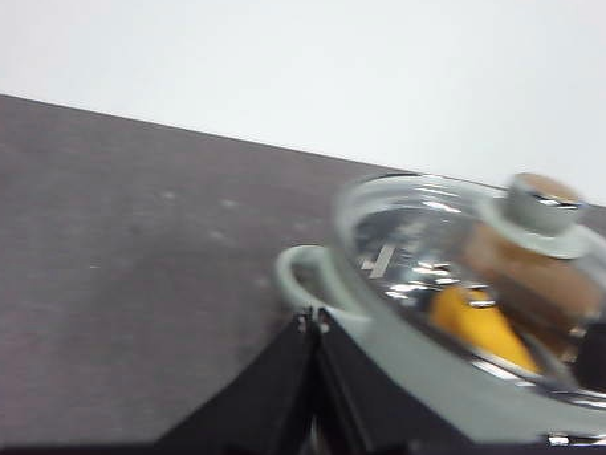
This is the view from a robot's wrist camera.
Determine the axial distance between the fingertips and the lid seen at (516, 285). Report lengths in inches.
9.5 in.
is the steamer seen at (409, 353) on the gripper's right side
(yes/no)
Yes.
What distance is the corn seen at (478, 326) from the robot's fingertips? Report lengths in inches.
11.9 in.
Should you shift left or right to be lined up with the lid seen at (516, 285)?
Right.
How far should I advance the hand so its fingertips are level with the steamer seen at (409, 353)? Report lengths in inches.
5.6 in.
